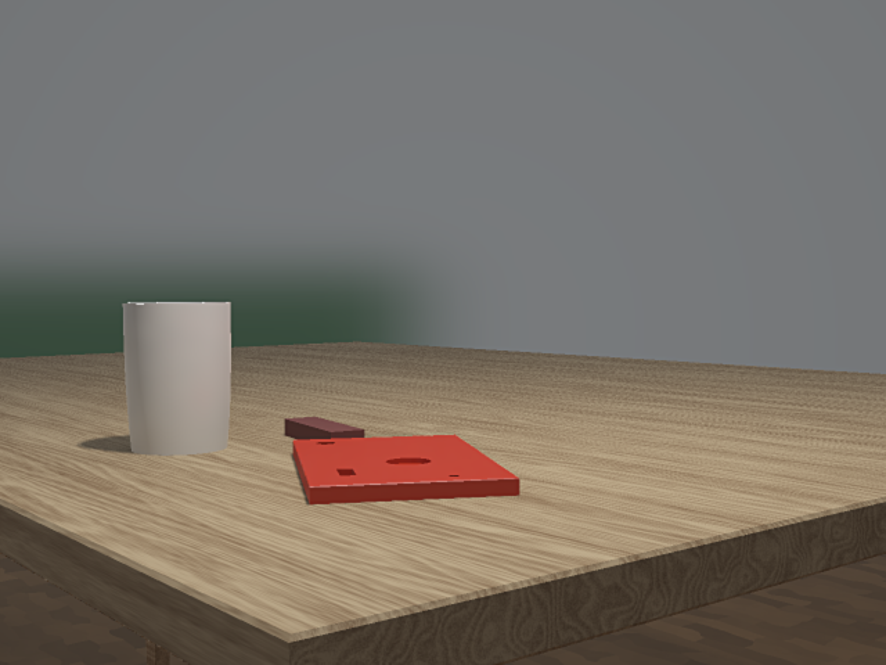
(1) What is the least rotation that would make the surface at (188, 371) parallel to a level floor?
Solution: Around 88°
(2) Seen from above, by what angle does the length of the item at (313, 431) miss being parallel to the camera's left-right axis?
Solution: Around 62°
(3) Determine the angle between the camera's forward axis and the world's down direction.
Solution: Around 88°
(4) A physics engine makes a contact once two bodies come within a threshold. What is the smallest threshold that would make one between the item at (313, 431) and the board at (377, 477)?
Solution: Around 9 mm
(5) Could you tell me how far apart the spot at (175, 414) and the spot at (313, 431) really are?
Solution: Around 99 mm
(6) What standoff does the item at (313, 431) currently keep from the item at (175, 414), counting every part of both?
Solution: Around 52 mm
